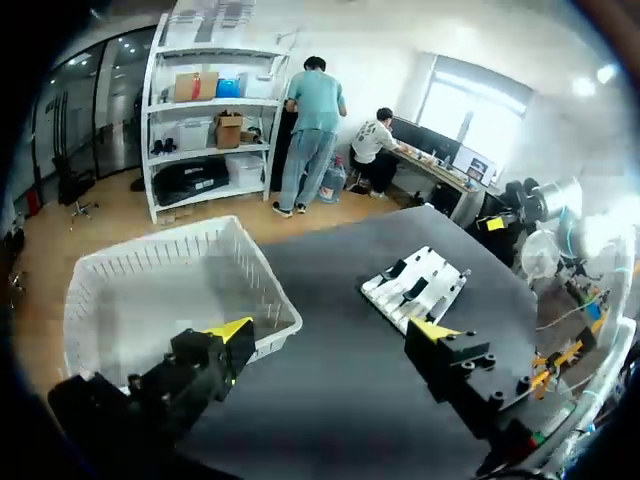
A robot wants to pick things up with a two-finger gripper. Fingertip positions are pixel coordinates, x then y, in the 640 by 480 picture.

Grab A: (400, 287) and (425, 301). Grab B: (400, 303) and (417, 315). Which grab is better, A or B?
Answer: A

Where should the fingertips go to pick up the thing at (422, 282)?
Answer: [[402, 290], [417, 304]]

